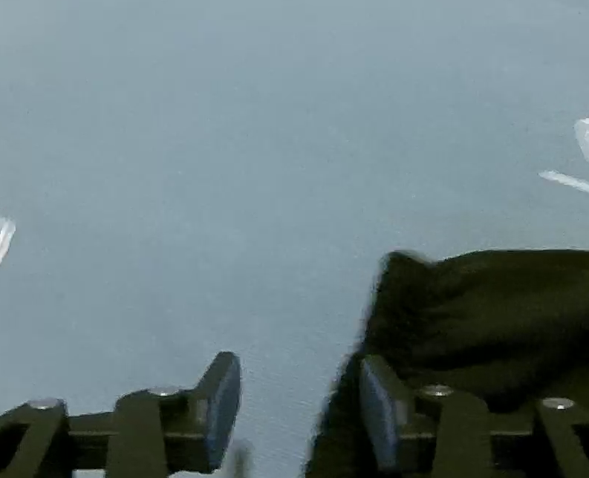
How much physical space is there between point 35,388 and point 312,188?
0.525 feet

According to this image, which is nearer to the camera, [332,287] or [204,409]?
[204,409]

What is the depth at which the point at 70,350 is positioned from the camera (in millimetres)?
223

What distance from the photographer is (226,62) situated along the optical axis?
0.342 metres

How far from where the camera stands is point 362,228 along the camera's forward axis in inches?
9.98

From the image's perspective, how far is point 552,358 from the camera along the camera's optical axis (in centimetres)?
16.6

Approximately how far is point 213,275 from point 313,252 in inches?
1.79

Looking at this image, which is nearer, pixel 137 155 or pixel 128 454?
pixel 128 454

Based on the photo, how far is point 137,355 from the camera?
0.722ft

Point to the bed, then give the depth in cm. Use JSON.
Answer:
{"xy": [157, 122], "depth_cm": 30.9}

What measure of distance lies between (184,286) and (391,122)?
0.144 m

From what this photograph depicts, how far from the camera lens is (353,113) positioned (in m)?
0.303

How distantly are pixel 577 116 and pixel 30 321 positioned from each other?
1.048ft

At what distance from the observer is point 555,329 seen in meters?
0.169

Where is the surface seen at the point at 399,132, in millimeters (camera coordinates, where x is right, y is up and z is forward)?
(57, 58, 292)

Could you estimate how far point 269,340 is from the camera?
222 millimetres

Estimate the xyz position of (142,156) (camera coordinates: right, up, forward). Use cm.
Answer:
(-8.3, 4.5, 29.2)

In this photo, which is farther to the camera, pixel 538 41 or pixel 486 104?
pixel 538 41
